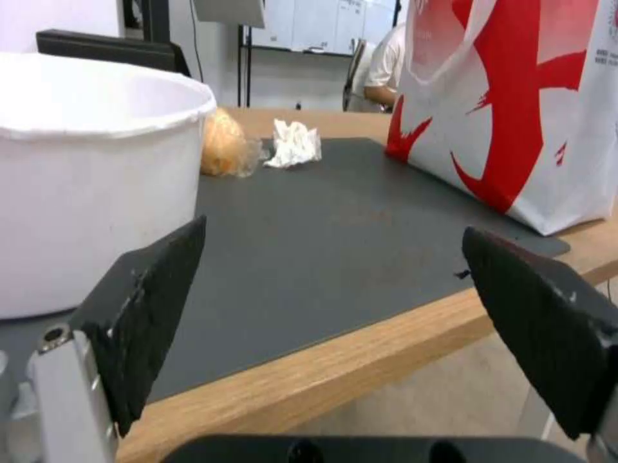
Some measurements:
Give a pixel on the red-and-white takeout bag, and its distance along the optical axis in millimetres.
(514, 96), 356 mm
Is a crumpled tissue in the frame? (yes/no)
yes
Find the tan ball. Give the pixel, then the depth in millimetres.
(223, 150), 378 mm
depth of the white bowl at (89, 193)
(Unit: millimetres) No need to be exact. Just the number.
171
